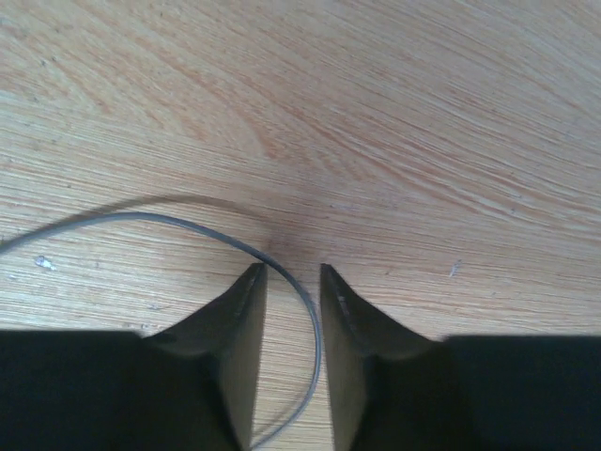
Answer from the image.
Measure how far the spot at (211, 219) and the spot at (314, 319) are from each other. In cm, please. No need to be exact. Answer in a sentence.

In the real scene, the spot at (211, 219) and the spot at (314, 319) are separated by 7 cm, point to point.

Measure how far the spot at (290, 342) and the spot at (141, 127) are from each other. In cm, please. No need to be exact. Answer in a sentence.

In the real scene, the spot at (290, 342) and the spot at (141, 127) are separated by 11 cm, point to point.

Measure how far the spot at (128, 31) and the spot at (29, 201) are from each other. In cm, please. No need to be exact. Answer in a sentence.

In the real scene, the spot at (128, 31) and the spot at (29, 201) are separated by 7 cm, point to point.

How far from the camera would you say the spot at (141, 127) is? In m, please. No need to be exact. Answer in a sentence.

The spot at (141, 127) has a depth from the camera of 0.13 m.

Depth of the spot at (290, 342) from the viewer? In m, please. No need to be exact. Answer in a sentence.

The spot at (290, 342) lies at roughly 0.17 m from the camera.

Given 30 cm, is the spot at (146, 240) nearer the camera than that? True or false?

True

